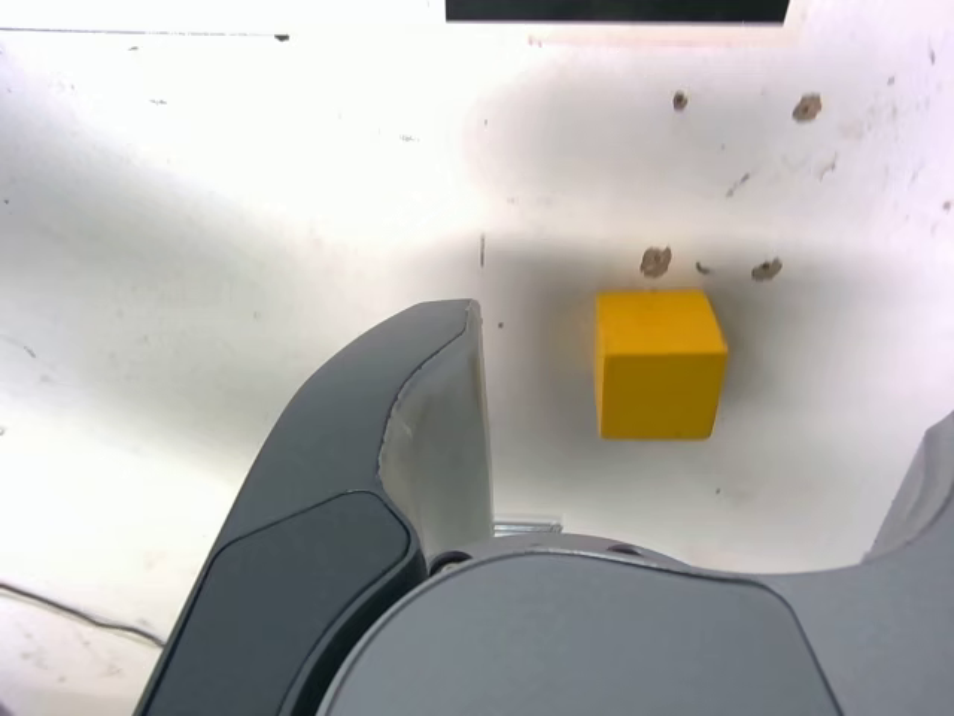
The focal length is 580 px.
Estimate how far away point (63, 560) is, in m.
0.396
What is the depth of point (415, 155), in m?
0.200
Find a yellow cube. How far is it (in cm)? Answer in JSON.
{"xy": [661, 346], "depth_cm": 19.3}
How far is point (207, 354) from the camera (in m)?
0.266
